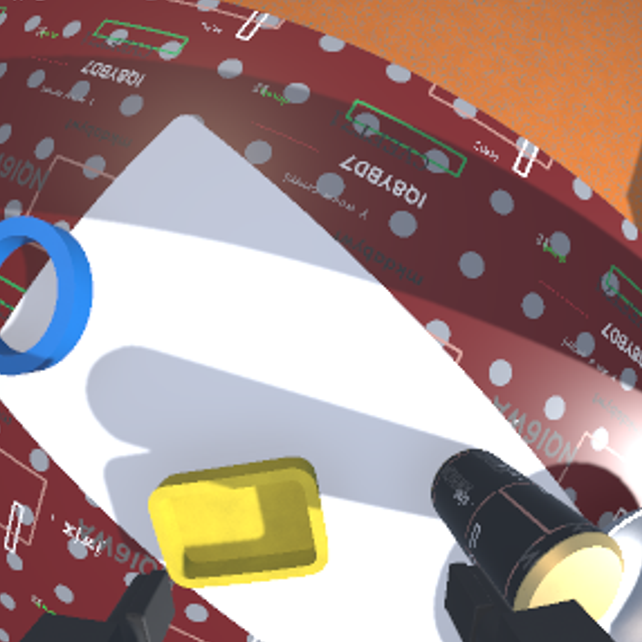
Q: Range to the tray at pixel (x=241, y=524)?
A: 24.8 cm
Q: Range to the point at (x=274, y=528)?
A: 24.9 cm
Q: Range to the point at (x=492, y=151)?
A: 26.3 cm
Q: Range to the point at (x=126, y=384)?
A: 25.2 cm
